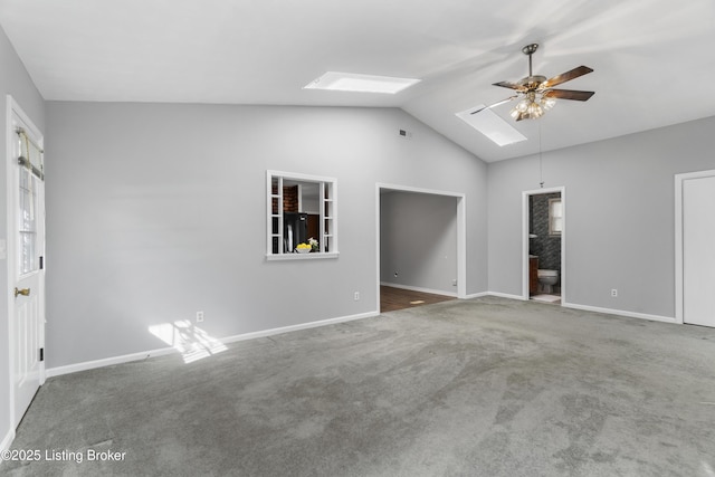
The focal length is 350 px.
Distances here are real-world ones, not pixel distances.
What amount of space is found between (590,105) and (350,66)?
3.43 metres

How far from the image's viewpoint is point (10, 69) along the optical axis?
2277 millimetres

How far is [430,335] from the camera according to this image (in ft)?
14.3

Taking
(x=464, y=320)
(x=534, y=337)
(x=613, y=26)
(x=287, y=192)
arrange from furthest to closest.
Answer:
(x=287, y=192)
(x=464, y=320)
(x=534, y=337)
(x=613, y=26)

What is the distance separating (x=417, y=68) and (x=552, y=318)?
396cm

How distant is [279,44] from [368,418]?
284 centimetres

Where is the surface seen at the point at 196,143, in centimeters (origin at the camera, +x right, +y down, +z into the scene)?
(-177, -104, 388)

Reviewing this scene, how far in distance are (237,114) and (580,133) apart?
5.06 m

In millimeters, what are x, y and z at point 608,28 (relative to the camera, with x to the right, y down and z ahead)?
(2257, -1890, 3189)

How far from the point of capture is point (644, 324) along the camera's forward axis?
4.84m

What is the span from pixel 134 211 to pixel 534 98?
4.12 metres

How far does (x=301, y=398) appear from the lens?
268 cm

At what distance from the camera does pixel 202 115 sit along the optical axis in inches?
154

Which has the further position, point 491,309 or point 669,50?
point 491,309

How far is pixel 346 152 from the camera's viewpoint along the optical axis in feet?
16.6

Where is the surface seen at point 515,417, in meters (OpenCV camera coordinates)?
(1.06, 1.20, 2.39)

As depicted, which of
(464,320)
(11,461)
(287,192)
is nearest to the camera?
(11,461)

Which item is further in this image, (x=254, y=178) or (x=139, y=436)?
(x=254, y=178)

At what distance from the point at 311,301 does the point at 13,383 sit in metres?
2.95

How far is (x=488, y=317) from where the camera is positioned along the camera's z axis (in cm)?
527

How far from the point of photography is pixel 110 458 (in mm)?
1983

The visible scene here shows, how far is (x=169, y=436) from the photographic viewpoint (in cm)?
219

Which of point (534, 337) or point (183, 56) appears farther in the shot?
point (534, 337)
